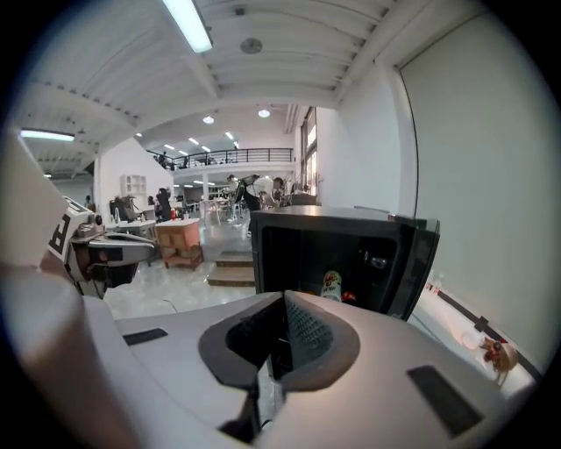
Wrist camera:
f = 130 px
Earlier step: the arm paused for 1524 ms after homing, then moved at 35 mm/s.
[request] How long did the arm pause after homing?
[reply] The arm paused for 1524 ms after homing.
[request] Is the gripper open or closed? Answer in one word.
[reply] Closed
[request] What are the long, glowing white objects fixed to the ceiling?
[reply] They are ceiling lights.
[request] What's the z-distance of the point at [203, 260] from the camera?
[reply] 2.27 m
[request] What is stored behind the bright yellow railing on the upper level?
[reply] The railing on the upper level is black, not bright yellow.
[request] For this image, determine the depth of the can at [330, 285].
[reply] 0.50 m
